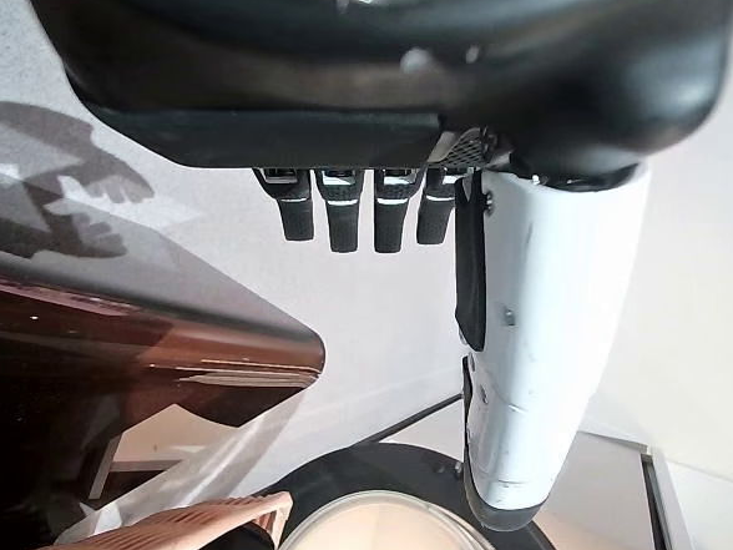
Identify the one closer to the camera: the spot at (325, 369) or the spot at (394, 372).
spot at (325, 369)
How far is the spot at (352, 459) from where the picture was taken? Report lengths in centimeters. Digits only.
55.2
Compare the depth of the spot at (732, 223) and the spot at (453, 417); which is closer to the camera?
spot at (732, 223)
